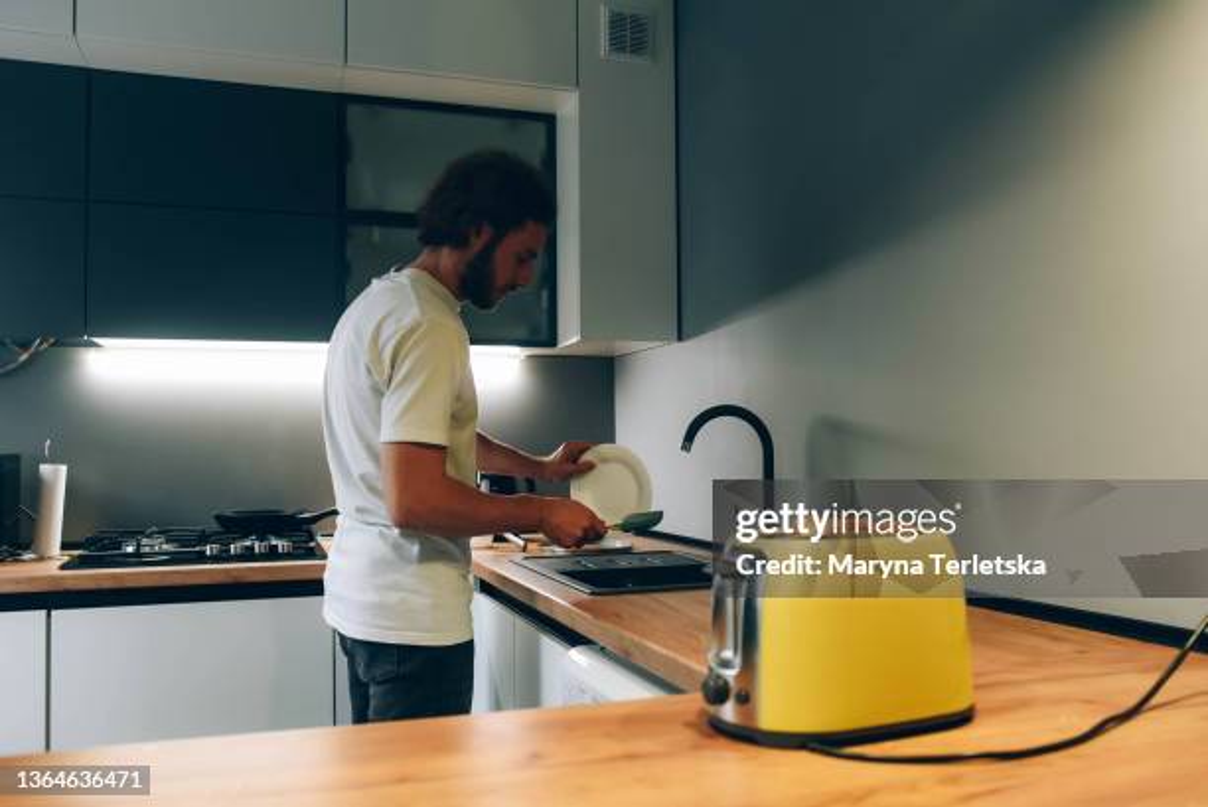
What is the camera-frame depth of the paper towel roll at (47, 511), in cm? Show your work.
Opposite edges: (53, 462), (46, 558)
Physical size across the view ≈ 22.8 cm
Size in the image = √((53 - 46)² + (558 - 462)²) = 96 px
Focal length ≈ 990 px
Depth = focal length × physical size / size in the image = 990 × 22.8 / 96 = 235.1 cm
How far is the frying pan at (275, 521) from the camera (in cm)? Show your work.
Opposite edges: (213, 519), (335, 515)
Physical size across the view ≈ 31.5 cm
Size in the image = √((335 - 213)² + (519 - 515)²) = 122 px
Depth = focal length × physical size / size in the image = 990 × 31.5 / 122 = 255.6 cm
